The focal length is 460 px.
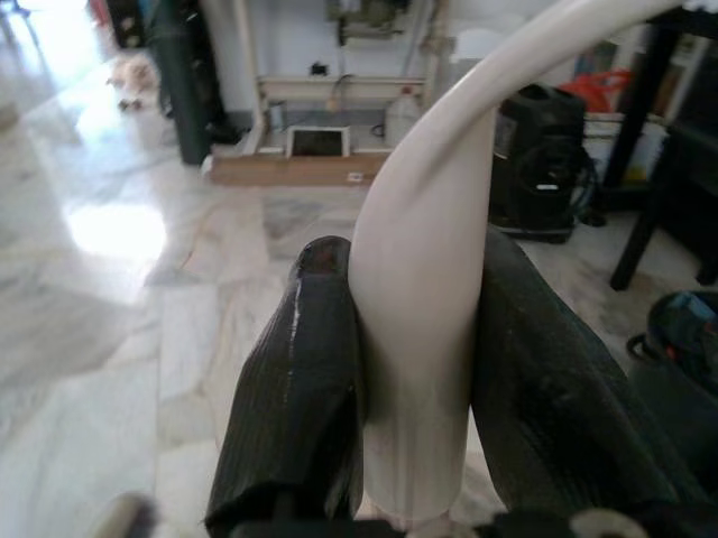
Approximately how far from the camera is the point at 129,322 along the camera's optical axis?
41.10 inches

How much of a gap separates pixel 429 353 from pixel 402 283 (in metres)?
0.013

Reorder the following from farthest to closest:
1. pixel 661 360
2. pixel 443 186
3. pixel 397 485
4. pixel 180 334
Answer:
pixel 180 334, pixel 661 360, pixel 397 485, pixel 443 186

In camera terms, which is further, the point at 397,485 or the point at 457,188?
the point at 397,485

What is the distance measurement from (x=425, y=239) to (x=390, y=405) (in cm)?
3.2

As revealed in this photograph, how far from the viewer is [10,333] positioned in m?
1.007

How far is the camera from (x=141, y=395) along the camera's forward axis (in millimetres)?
886

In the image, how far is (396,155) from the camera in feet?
0.200

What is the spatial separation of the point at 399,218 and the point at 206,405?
91.1cm

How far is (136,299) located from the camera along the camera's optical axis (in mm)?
1104

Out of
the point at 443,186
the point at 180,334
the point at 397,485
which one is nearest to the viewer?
the point at 443,186

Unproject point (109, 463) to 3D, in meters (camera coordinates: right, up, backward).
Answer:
(-0.436, -0.355, -0.783)

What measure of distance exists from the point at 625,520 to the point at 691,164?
110.5 centimetres

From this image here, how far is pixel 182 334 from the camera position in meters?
1.015

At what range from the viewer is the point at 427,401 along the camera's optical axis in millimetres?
77

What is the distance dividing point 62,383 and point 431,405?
1.050 m

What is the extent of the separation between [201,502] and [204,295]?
1.684ft

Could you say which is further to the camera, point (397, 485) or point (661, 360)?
point (661, 360)

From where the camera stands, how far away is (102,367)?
93.6 centimetres

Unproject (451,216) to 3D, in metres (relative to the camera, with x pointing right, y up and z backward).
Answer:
(0.013, 0.006, -0.062)

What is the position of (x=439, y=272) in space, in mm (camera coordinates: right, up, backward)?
(11, -2, -65)

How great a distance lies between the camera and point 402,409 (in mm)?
78
